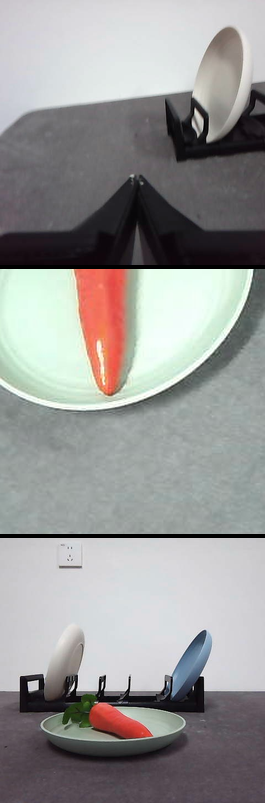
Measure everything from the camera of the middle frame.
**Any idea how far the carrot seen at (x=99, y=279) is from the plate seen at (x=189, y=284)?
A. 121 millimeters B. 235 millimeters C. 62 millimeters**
C.

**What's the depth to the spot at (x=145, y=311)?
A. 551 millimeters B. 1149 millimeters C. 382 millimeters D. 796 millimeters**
C.

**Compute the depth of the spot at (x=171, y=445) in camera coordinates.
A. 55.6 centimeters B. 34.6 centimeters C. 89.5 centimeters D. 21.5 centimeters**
B.

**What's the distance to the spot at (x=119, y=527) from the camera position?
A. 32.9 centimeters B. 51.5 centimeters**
A.

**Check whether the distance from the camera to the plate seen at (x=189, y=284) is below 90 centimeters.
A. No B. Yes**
B.

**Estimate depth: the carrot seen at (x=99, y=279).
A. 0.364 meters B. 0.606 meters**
A.

